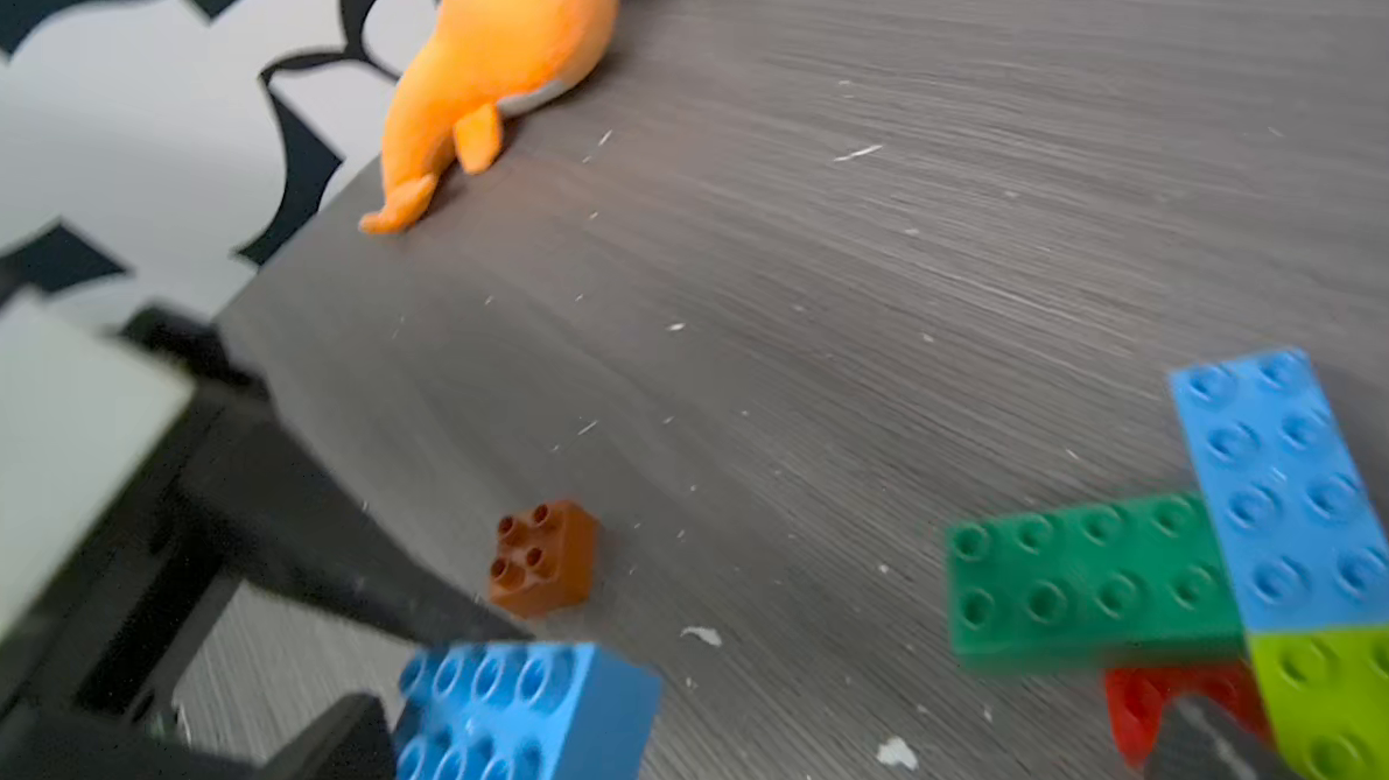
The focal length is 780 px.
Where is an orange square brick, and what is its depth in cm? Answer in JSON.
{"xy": [541, 570], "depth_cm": 28.3}
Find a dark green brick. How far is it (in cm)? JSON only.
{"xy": [1086, 584], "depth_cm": 18.7}
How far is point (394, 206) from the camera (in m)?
0.54
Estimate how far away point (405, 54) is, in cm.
70.8
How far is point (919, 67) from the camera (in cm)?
40.2
